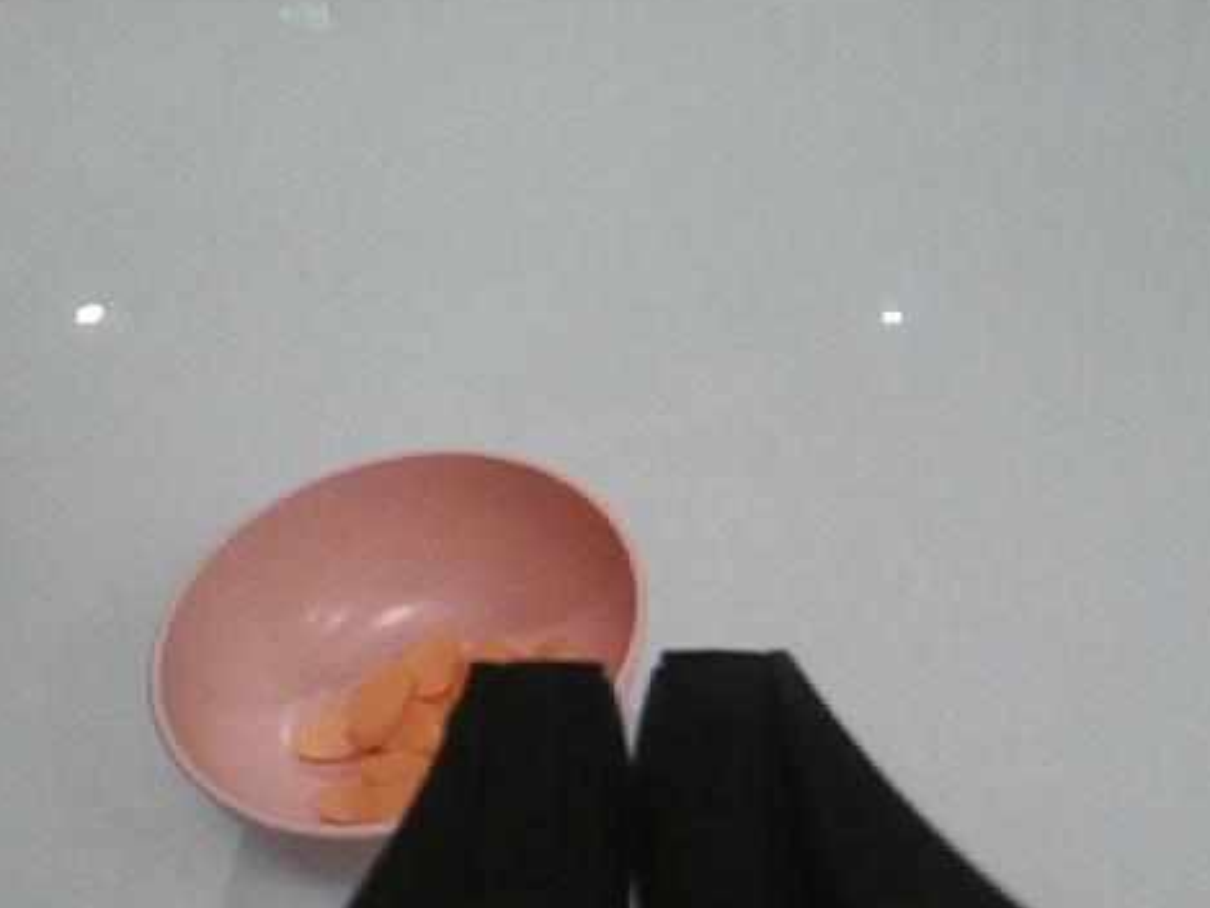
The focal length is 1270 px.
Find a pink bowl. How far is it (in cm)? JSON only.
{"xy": [388, 553], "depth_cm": 40.3}
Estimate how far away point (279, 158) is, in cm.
67.8
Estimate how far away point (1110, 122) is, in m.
0.628
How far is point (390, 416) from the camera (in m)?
0.504
